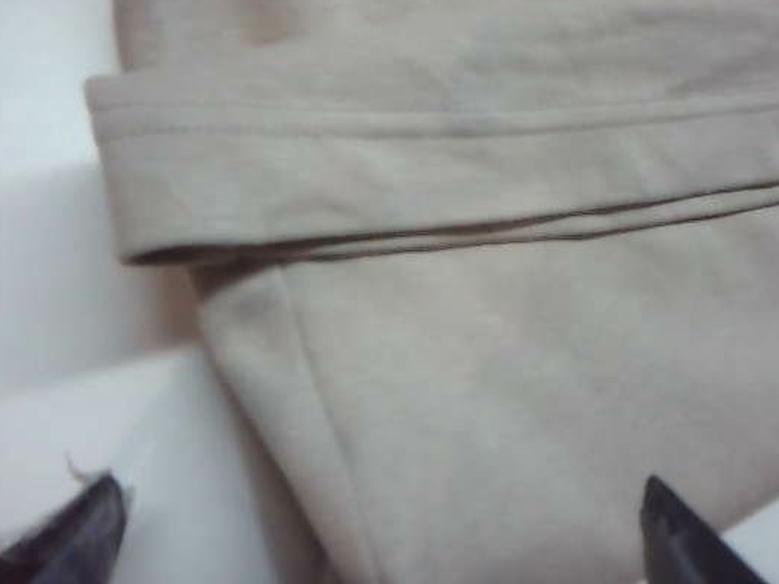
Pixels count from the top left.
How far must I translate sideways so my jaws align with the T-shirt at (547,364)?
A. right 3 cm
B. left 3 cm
A
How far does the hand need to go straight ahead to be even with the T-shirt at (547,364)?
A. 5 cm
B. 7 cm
A
